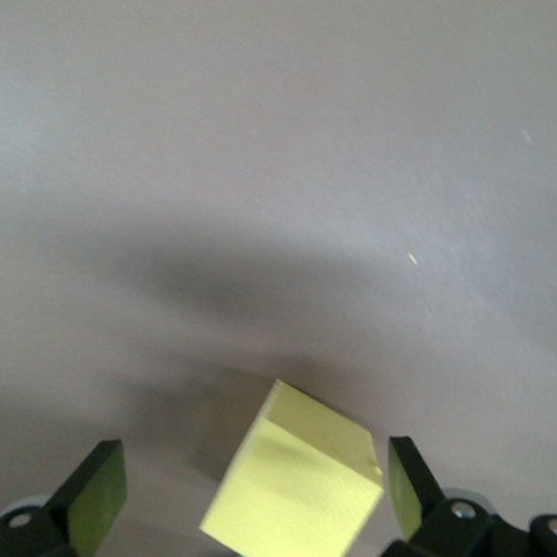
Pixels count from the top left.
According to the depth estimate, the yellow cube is 8 inches from the camera.
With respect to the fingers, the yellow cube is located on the right.
